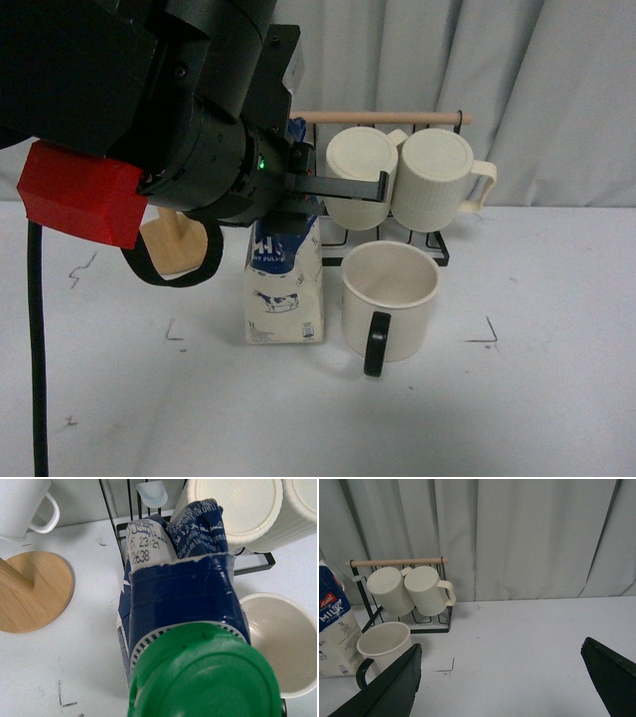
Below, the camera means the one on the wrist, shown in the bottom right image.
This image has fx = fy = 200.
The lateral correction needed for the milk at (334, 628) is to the left.
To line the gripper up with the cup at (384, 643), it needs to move 21 cm to the left.
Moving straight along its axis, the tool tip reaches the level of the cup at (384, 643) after 24 cm.
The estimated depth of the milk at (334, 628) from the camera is 33 cm.
